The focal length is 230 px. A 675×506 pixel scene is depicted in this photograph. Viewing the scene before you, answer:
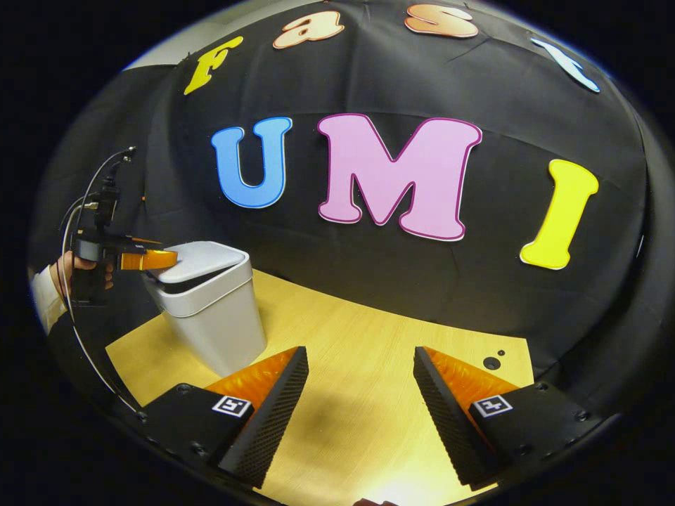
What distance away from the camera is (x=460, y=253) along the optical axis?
45.7 centimetres

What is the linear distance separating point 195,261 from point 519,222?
662mm

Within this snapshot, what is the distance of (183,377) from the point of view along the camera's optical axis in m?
0.407

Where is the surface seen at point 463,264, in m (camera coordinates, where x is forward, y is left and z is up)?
(0.468, -0.291, -0.029)

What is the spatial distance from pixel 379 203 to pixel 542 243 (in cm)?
38.9

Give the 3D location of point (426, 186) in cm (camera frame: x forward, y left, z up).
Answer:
(41.3, -17.7, 15.4)

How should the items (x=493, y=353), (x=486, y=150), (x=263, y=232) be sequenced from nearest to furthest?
(x=486, y=150) → (x=493, y=353) → (x=263, y=232)

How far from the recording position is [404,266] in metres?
0.551

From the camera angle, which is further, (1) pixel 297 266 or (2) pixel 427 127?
(1) pixel 297 266

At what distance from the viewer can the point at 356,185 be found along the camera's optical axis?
0.488m

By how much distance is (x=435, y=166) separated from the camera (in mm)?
384

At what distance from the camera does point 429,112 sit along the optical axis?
1.096 ft

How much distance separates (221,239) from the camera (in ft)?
2.832

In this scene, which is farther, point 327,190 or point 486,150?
point 327,190

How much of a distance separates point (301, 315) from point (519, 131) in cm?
78.7

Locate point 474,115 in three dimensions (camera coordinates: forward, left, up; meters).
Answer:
(0.296, -0.255, 0.304)

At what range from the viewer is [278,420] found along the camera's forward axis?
0.075m

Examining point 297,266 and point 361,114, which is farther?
point 297,266

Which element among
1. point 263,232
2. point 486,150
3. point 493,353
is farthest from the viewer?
point 263,232

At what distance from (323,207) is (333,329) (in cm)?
38.7

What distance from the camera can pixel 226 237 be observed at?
0.850m

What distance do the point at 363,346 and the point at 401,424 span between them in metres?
0.266

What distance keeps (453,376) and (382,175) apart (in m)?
0.441
